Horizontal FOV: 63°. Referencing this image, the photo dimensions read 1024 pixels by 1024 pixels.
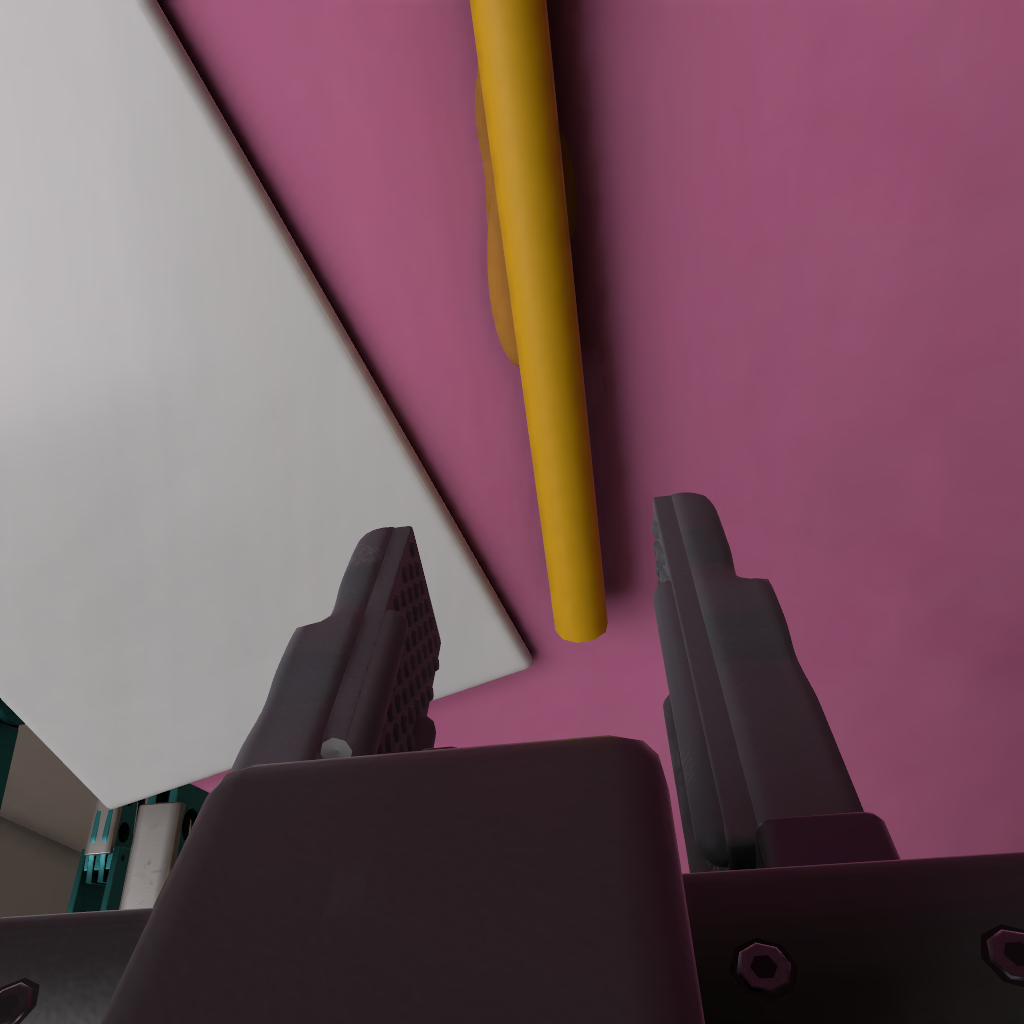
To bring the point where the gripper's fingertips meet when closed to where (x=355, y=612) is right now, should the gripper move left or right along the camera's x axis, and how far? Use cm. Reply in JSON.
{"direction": "left", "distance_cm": 3.0}

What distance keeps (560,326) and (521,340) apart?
1.3 cm

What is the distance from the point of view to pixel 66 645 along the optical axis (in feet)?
1.114

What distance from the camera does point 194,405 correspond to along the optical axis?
285 mm

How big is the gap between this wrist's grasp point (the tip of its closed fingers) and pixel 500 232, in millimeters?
133

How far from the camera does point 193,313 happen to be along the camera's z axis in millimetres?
270

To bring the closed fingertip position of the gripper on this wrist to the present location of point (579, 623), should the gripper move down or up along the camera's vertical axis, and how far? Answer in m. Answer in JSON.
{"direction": "down", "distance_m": 0.029}

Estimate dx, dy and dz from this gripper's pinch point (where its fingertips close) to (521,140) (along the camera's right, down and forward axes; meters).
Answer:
(-0.003, -0.113, 0.067)

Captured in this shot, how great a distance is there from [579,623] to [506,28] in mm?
188

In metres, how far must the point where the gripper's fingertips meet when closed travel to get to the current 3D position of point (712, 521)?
0.036

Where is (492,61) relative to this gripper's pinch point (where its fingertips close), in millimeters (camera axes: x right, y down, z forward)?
(-11, -130, 60)

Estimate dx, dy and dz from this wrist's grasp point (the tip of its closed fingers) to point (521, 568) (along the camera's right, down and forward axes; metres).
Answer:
(-0.002, 0.010, 0.164)

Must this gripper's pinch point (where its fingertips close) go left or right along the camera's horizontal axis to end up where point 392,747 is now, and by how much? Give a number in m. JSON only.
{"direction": "left", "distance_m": 0.023}

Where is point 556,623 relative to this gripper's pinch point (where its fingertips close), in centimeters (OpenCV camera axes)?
(1.1, 3.0, 15.1)

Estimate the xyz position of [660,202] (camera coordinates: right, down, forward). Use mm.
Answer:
(46, -95, 255)

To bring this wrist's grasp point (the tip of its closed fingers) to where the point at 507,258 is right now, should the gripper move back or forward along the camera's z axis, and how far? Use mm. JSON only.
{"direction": "forward", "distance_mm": 89}

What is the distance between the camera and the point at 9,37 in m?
0.233

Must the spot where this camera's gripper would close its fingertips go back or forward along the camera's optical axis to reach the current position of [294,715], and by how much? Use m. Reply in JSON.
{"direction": "back", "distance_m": 0.048}

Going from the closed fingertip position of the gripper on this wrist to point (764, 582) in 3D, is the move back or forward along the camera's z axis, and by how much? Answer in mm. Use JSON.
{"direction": "back", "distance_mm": 38}
